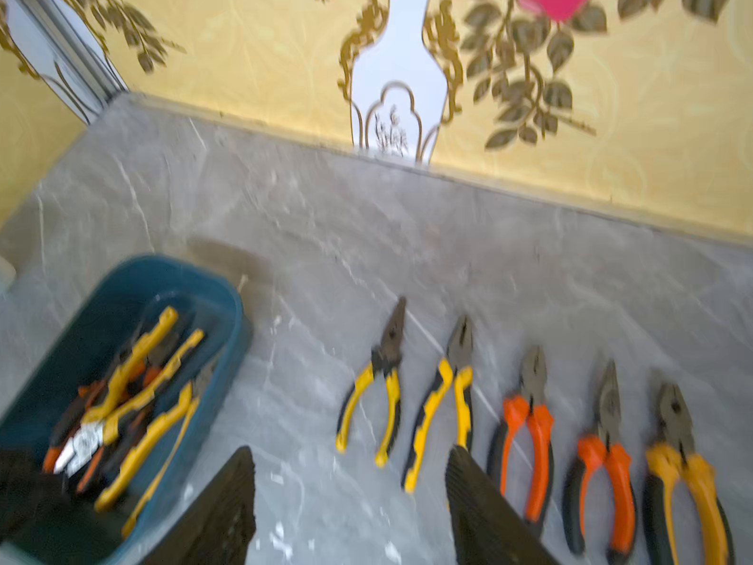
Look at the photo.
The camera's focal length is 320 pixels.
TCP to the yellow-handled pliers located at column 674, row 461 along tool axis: 12.8 cm
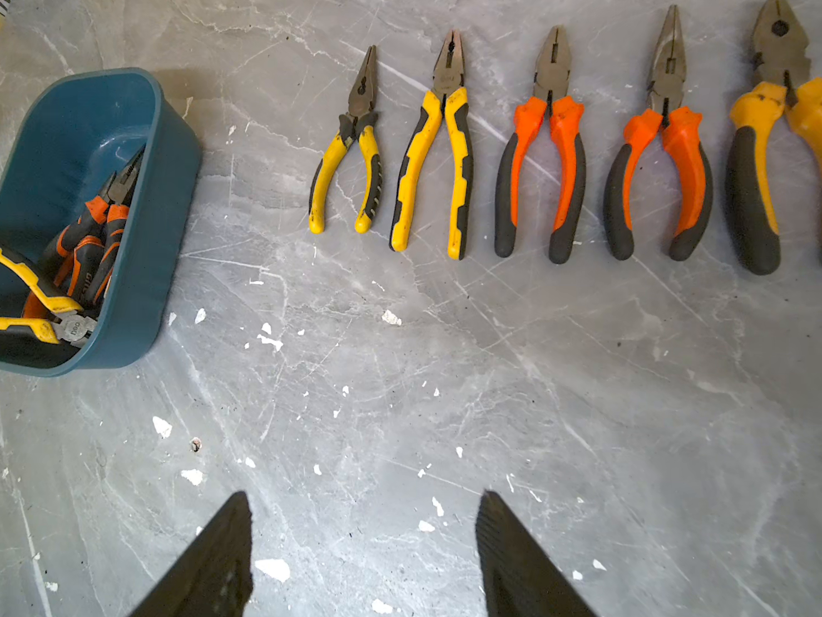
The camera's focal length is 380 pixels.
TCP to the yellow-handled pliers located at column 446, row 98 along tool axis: 25.9 cm
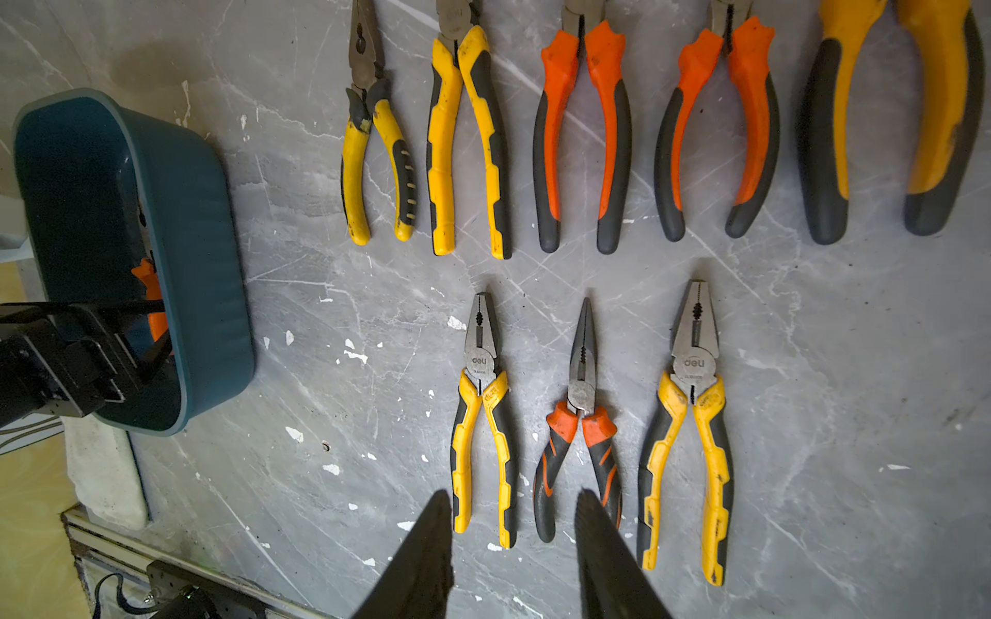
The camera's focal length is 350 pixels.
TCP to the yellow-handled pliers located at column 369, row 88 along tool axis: 20.4 cm
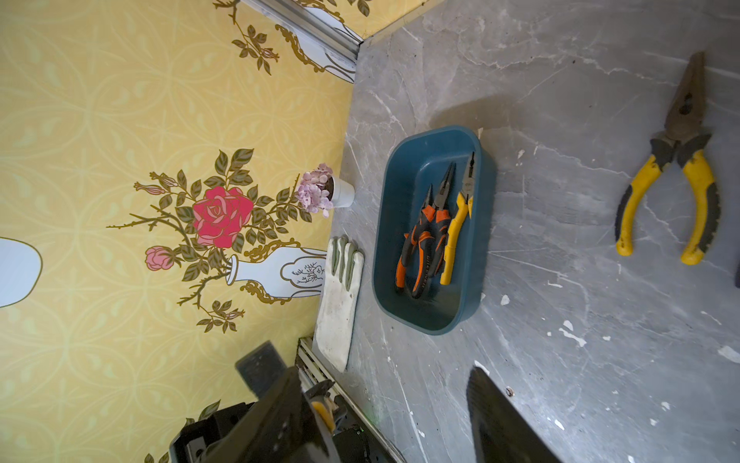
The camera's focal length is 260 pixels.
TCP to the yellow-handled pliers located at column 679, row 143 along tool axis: 16.2 cm
